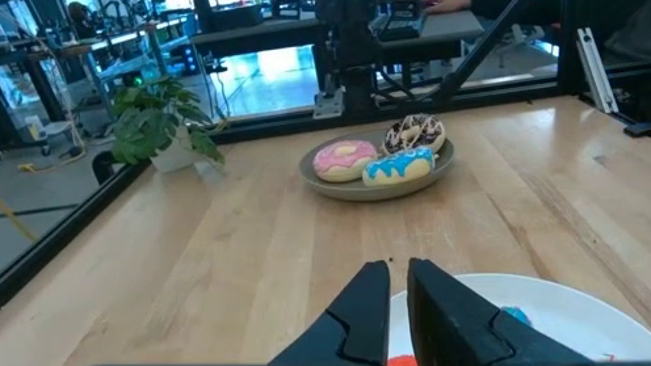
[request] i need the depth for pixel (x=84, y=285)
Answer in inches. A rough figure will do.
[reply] 17 inches.
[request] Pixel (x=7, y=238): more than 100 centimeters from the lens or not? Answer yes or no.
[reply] Yes.
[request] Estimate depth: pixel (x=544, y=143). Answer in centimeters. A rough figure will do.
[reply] 53 centimeters.
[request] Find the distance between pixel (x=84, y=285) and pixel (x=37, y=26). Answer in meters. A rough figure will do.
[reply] 4.16 meters.
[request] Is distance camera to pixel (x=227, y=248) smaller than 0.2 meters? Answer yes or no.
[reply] No.
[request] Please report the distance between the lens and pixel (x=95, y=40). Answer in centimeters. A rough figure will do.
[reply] 364 centimeters.
